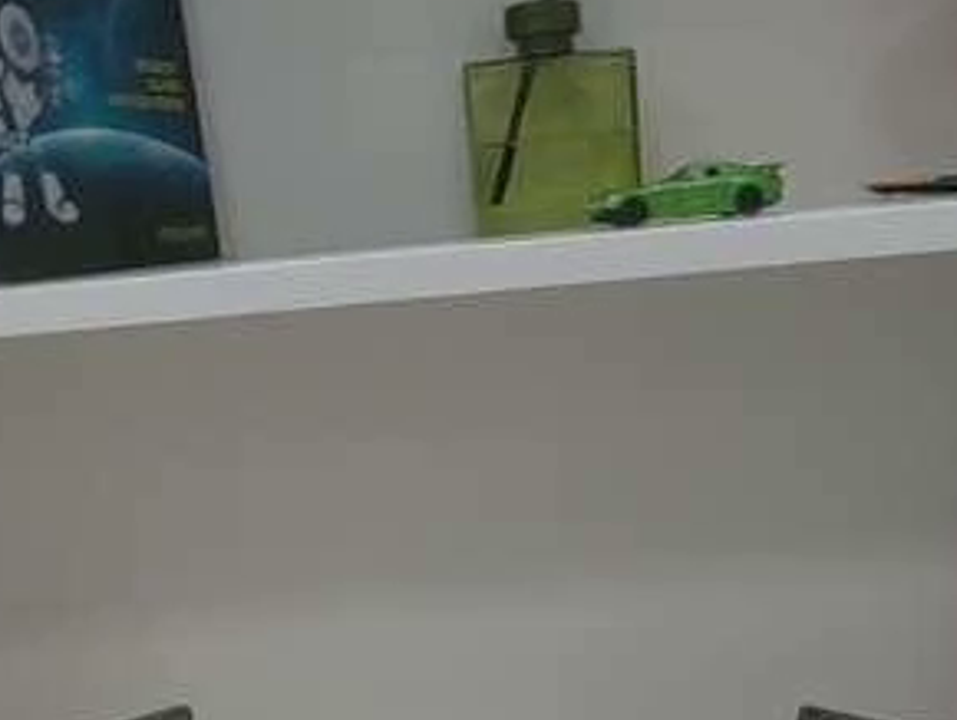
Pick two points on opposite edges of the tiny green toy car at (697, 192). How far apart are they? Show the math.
Physical span ≈ 7.5 cm
Opposite edges: (607, 200), (784, 186)
Apparent span = sqrt((784 - 607)^2 + (200 - 186)^2) = 178 px
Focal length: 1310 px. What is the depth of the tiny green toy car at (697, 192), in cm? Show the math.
Depth = focal length * physical span / apparent span = 1310 * 7.5 / 178 = 55.2 cm
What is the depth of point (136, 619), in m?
0.76
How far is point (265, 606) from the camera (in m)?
0.76
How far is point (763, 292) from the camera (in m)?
0.72
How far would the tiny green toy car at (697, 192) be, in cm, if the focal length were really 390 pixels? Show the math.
Depth = focal length * physical span / apparent span = 390 * 7.5 / 178 = 16.4 cm
